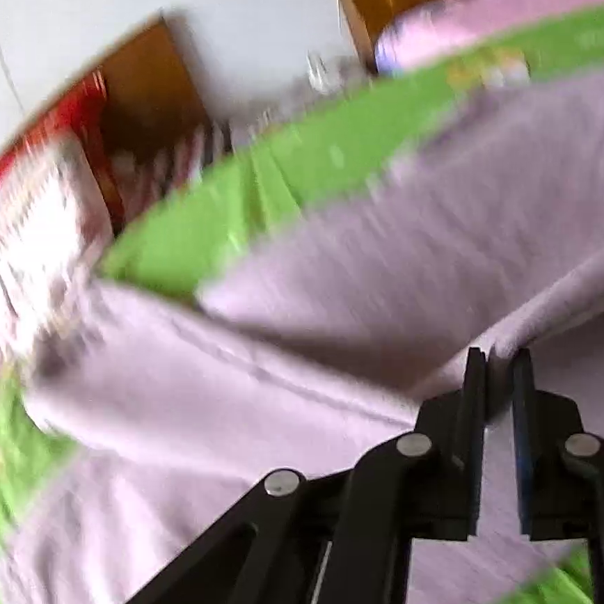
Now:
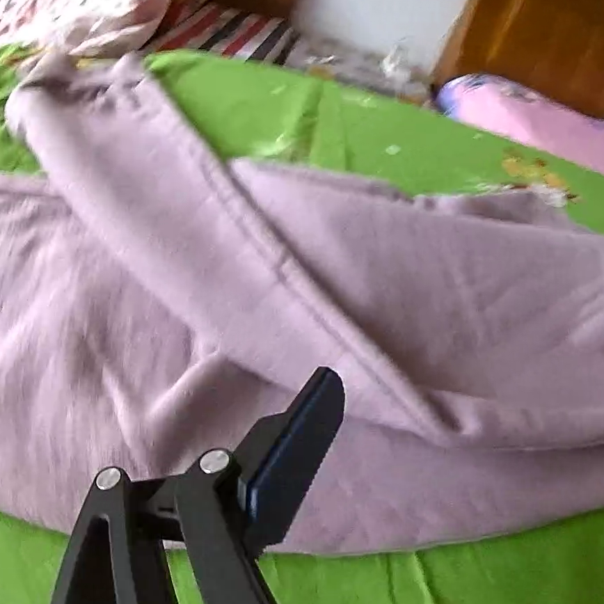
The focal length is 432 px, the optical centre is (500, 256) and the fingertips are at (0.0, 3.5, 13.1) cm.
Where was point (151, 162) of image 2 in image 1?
[141, 360]
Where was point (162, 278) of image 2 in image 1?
[189, 454]
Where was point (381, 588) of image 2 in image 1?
out of view
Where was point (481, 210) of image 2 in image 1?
[436, 151]
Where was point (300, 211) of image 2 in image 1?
[262, 295]
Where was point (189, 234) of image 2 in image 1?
[189, 398]
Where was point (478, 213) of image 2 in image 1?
[434, 157]
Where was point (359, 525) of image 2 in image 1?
[481, 575]
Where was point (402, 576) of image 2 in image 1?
[558, 599]
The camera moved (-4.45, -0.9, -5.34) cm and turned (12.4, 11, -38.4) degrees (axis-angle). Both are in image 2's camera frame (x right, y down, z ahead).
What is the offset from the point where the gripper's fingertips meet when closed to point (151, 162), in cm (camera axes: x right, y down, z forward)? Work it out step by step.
Match in image 1: (141, 360)
Lens distortion: too large to triangulate
Estimated depth ~ 21.4 cm
Right of the camera ~ -23.6 cm
Down from the camera ~ -6.3 cm
From the fingertips = (right, down, depth) - fingertips = (-23.6, -6.3, 21.4) - (0.0, 3.5, 13.1) = (-23.6, -9.8, 8.3) cm
Would the fingertips close on that exact spot? no
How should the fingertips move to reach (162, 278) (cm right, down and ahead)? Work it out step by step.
Match in image 1: (189, 454)
Lens distortion: too large to triangulate
Estimated depth ~ 16.7 cm
Right of the camera ~ -17.0 cm
Down from the camera ~ 1.1 cm
From the fingertips = (right, down, depth) - fingertips = (-17.0, 1.1, 16.7) - (0.0, 3.5, 13.1) = (-17.0, -2.4, 3.6) cm
Would the fingertips close on that exact spot? no
